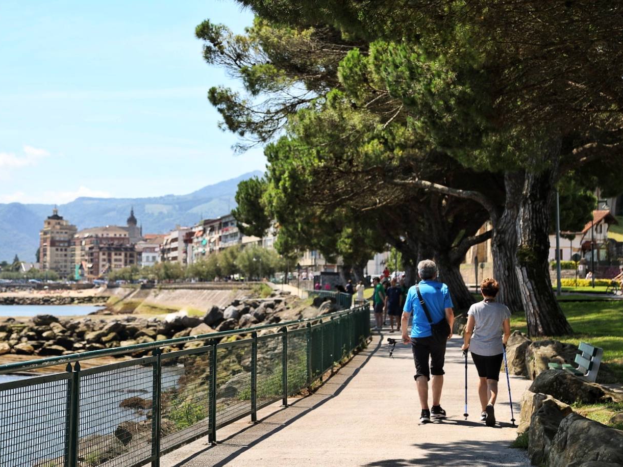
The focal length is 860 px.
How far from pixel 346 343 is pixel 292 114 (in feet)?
28.5

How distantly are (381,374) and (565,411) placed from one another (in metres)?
8.30

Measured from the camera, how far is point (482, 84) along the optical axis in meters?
13.0

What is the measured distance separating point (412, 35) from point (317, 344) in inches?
218

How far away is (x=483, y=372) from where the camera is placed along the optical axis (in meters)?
9.56

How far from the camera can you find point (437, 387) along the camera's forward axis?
9.52 metres

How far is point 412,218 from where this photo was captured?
37345 millimetres

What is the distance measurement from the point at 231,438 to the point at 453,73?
7352mm

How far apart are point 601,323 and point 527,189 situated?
21.2ft

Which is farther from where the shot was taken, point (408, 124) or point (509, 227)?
point (509, 227)

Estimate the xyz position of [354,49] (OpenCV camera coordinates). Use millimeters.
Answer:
(931, -4005, 18766)

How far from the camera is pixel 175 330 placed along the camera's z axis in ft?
169

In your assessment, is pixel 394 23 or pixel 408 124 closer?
pixel 394 23

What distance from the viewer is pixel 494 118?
1355 cm

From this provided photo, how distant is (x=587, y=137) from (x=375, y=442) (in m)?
14.2

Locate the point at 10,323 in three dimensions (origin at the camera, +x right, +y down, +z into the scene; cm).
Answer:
(-2038, 610, 5853)

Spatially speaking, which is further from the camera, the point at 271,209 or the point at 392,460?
the point at 271,209

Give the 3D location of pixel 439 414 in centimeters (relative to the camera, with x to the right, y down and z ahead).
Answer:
(143, 202, 963)

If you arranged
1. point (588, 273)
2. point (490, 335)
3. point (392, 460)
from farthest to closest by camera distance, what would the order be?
1. point (588, 273)
2. point (490, 335)
3. point (392, 460)

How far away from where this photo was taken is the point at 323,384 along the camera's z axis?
565 inches

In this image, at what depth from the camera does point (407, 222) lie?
37.0 m

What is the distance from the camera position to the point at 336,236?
171ft

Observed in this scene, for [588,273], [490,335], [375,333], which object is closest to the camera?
[490,335]
